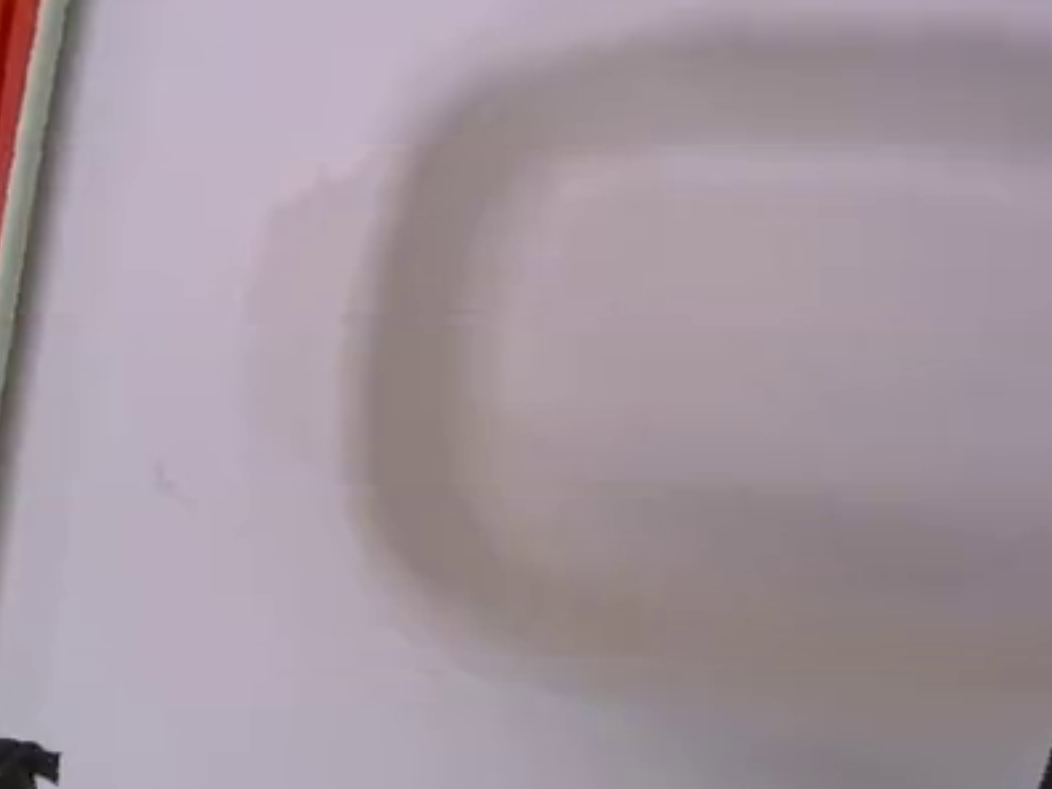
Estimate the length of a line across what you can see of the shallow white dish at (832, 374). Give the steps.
Actual size ≈ 15.1 cm
Edges: (817, 672), (841, 33)
Size in the image = sqrt((841 - 817)^2 + (672 - 33)^2) = 639 px
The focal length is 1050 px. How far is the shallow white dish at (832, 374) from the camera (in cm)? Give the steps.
Depth = focal length * actual size / size in the image = 1050 * 15.1 / 639 = 24.8 cm
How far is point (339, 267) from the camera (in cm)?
27.8
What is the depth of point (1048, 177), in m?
0.232
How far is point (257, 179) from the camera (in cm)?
28.8
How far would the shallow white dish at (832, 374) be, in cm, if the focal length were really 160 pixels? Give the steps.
Depth = focal length * actual size / size in the image = 160 * 15.1 / 639 = 3.8 cm
